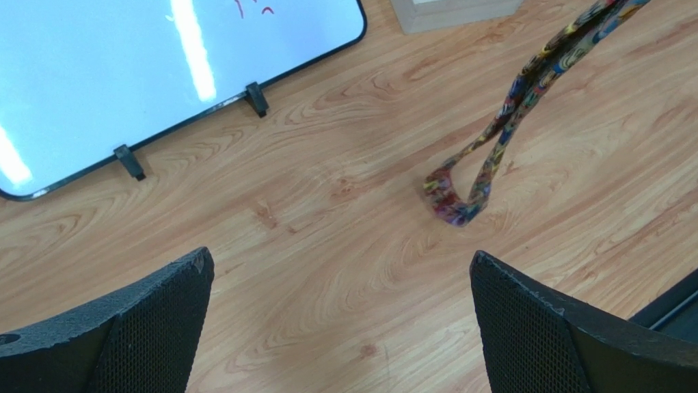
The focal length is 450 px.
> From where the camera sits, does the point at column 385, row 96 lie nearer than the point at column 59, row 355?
no
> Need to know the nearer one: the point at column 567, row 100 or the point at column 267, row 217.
point at column 267, row 217
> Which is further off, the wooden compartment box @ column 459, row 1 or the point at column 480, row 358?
wooden compartment box @ column 459, row 1
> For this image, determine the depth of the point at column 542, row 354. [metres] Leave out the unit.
0.095
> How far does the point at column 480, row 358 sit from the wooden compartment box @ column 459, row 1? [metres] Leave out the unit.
0.406
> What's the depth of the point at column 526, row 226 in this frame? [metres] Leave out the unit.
0.495
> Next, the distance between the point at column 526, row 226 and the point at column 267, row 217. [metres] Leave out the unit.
0.284
